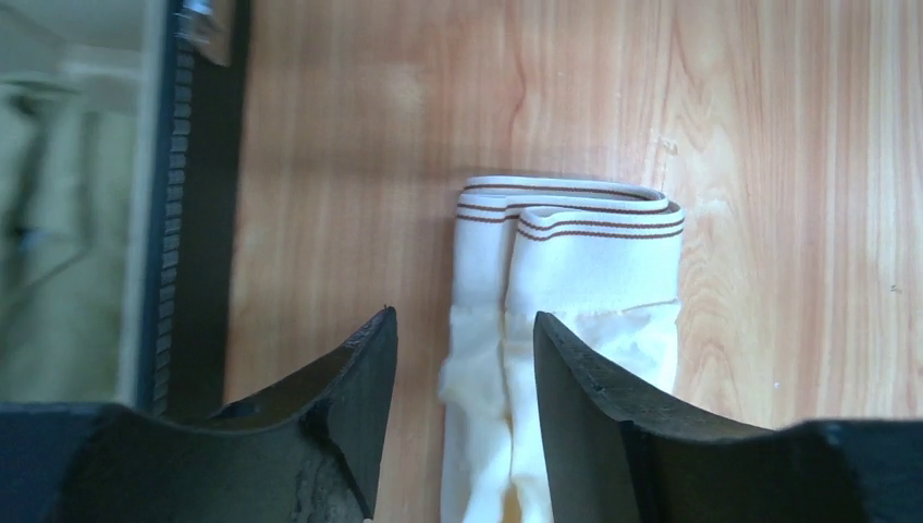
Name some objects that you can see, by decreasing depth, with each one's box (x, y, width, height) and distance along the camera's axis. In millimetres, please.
1. white sock: [440, 177, 242, 346]; 148 mm
2. green cloth: [0, 78, 135, 323]; 123 mm

